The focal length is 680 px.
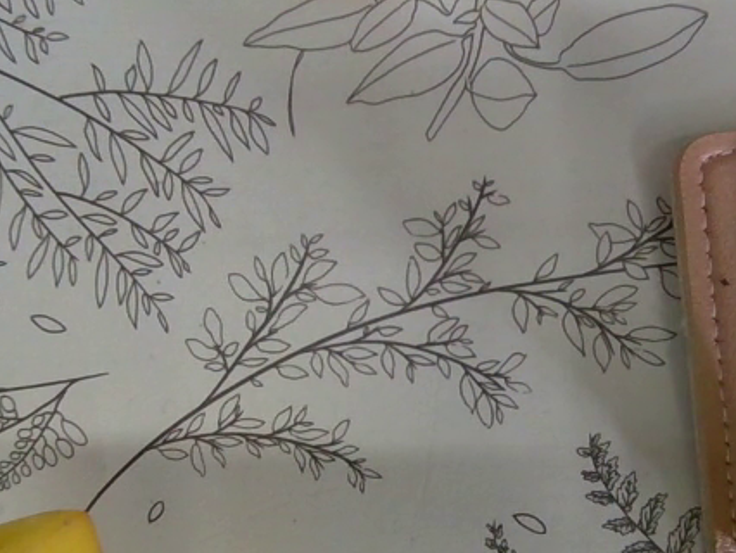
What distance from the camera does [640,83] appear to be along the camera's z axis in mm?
91

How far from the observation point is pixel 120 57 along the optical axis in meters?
0.104

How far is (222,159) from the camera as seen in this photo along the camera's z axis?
10.2cm

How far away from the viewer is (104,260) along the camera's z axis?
0.349ft

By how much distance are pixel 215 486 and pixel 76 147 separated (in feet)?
0.184

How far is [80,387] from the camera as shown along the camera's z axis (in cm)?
10.8

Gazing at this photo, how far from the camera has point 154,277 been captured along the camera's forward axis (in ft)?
0.344

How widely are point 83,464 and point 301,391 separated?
0.038 metres

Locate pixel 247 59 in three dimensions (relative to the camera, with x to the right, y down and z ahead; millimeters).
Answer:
(-17, -32, 100)

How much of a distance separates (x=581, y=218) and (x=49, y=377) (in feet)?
0.280

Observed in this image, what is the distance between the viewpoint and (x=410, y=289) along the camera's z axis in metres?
0.098

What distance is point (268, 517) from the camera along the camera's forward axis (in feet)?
0.343

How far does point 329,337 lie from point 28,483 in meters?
0.055

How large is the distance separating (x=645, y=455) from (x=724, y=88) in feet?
0.173

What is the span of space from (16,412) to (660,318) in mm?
100

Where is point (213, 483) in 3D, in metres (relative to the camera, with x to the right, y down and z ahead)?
(-0.024, 0.032, 0.106)

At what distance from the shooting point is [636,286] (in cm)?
9.3

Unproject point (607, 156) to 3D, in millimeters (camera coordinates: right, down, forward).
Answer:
(34, -17, 92)
